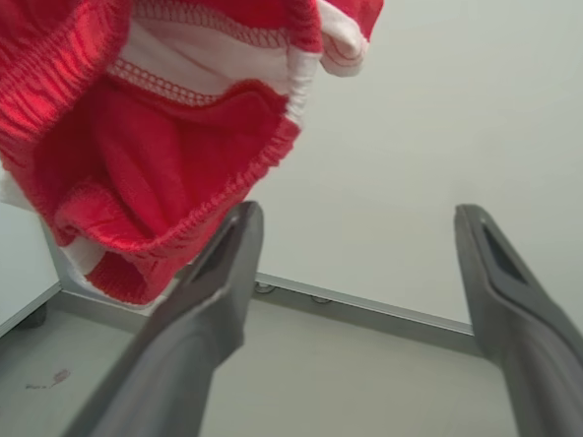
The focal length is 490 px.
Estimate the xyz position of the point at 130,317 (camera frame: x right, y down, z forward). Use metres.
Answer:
(-0.264, 0.162, 0.843)

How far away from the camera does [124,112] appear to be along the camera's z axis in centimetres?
14.3

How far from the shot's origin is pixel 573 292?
0.633m

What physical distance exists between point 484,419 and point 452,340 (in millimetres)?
142

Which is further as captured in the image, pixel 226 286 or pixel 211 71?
pixel 211 71

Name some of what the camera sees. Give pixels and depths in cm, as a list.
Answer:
- shorts (105,21): 10.9 cm

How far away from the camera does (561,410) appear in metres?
0.061

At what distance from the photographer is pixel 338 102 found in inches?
24.76

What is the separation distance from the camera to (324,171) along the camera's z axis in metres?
0.690

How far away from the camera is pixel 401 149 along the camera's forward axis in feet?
2.058

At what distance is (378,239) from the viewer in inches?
28.03

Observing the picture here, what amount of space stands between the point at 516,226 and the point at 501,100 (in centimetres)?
17.3

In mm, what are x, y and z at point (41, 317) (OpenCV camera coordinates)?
(-413, 163, 856)

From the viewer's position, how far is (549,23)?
488 mm

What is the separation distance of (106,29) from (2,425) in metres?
0.751

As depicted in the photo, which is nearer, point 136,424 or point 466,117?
point 136,424

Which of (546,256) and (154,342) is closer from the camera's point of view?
(154,342)

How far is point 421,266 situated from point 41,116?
648mm
